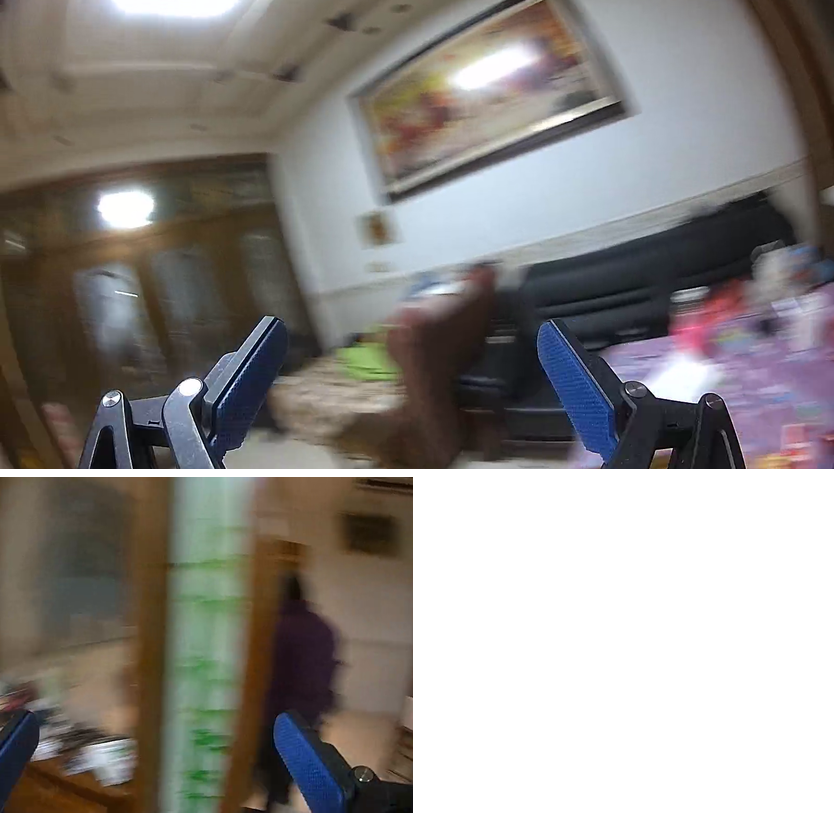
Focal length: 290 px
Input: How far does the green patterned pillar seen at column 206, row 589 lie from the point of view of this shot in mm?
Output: About 668 millimetres
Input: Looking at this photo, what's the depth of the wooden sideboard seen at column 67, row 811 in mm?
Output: About 771 millimetres
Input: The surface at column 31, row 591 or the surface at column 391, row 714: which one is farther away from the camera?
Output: The surface at column 391, row 714
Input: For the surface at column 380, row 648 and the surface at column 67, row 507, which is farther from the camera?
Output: The surface at column 380, row 648
